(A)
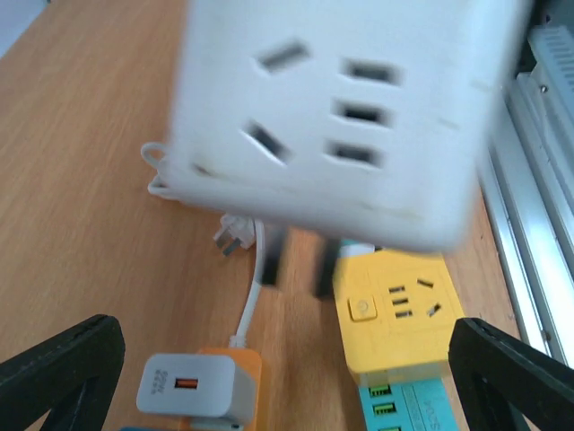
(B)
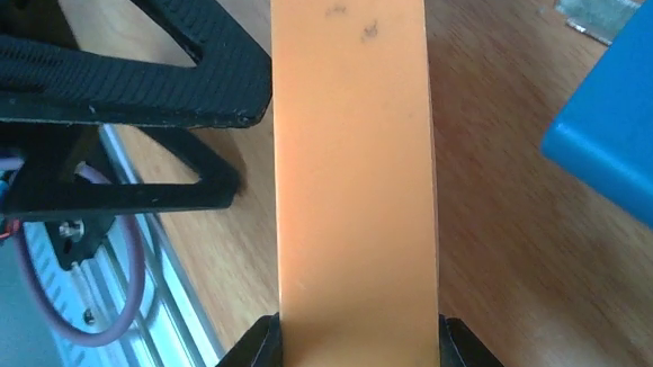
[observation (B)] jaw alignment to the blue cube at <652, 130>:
Right: 3.3 cm, up: 5.6 cm.
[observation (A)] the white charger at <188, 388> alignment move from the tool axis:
Left: 5.0 cm, down: 8.5 cm.
